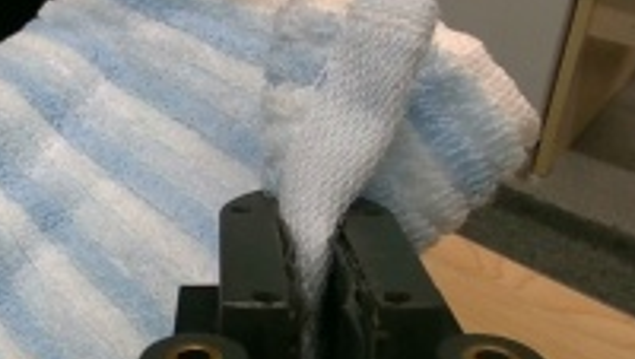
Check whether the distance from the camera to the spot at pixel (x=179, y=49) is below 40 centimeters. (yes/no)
yes
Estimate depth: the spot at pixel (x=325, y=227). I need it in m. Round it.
roughly 0.10 meters
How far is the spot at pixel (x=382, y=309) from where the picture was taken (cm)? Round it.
roughly 8 centimeters
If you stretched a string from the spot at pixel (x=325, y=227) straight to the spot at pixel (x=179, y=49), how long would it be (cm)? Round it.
roughly 8 centimeters
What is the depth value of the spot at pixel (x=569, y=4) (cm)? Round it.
roughly 127 centimeters
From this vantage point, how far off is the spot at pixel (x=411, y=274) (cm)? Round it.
roughly 8 centimeters
